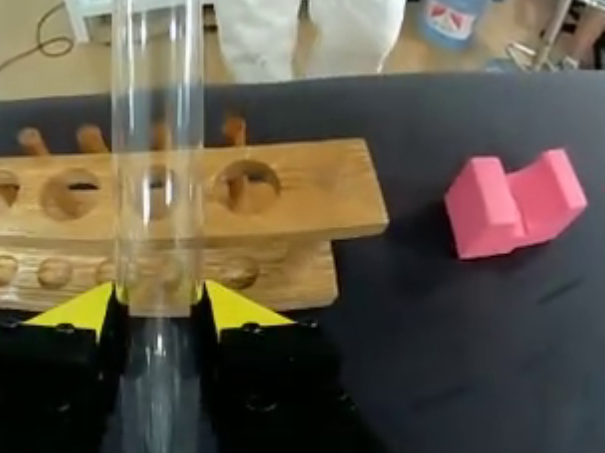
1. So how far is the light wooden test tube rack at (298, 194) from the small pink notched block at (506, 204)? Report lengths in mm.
133mm
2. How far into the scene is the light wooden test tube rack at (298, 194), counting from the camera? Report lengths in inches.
5.4in
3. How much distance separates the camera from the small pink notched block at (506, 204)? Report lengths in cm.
20.9cm
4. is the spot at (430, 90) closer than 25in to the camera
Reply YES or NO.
YES
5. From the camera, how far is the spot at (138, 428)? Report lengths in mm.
92mm
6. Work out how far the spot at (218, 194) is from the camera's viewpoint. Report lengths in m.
0.135m
